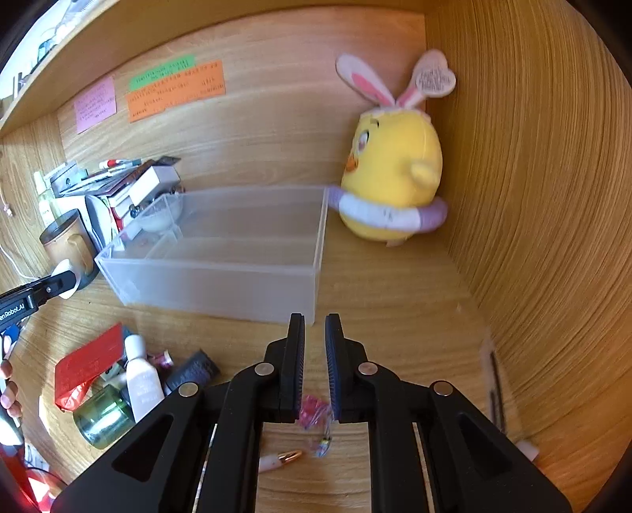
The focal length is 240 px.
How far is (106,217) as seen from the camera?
0.307 metres

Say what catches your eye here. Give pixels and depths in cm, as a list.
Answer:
- yellow plush chick [391, 174]: 23.3 cm
- small pink hair clip [313, 410]: 15.8 cm

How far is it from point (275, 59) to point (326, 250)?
300mm

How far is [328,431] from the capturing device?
14.5cm

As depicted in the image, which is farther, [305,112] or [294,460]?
[305,112]

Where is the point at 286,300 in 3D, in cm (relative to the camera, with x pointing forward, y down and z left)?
(20.2, 3.3, 2.1)

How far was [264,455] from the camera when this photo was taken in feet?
0.422

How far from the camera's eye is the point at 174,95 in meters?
0.293

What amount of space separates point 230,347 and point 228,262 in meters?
0.127

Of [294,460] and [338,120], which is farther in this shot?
[338,120]

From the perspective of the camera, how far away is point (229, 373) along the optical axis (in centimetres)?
18.5

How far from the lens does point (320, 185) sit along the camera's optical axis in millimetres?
402

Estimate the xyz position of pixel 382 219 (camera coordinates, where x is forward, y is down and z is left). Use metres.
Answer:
(0.232, -0.042, -0.070)

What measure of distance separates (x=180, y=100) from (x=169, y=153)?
0.335ft

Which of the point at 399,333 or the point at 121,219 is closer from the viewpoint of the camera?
the point at 399,333

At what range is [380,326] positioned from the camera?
0.217m

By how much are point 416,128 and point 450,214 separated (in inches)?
4.88

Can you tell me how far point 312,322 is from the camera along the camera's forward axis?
0.221m
